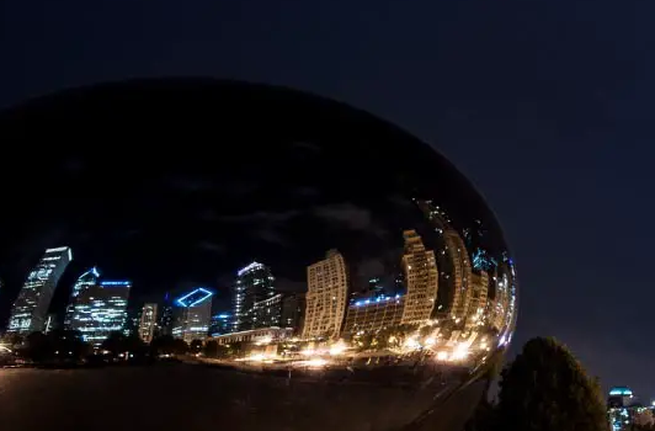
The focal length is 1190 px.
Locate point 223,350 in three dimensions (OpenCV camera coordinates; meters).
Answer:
(-1.32, 1.73, 15.35)

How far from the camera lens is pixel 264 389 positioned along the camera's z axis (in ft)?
52.0

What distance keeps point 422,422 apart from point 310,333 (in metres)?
3.49

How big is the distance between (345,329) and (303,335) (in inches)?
24.0

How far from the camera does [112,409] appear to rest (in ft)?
51.8

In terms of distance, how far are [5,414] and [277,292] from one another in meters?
3.96

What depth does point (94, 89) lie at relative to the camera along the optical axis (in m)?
18.3

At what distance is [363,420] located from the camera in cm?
1697

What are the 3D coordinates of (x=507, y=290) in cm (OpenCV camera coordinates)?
(288, 119, 1885)

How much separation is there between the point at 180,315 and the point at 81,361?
1.43 meters

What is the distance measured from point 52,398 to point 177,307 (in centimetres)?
214

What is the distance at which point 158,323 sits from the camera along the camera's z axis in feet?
49.9

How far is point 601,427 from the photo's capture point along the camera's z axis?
193 feet

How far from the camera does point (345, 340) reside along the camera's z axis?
15.9m

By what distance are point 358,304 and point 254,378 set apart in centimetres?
168

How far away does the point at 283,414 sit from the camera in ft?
53.1

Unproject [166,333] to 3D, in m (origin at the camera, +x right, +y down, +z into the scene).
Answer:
(-2.01, 1.49, 15.22)

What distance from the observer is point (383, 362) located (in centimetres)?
1644
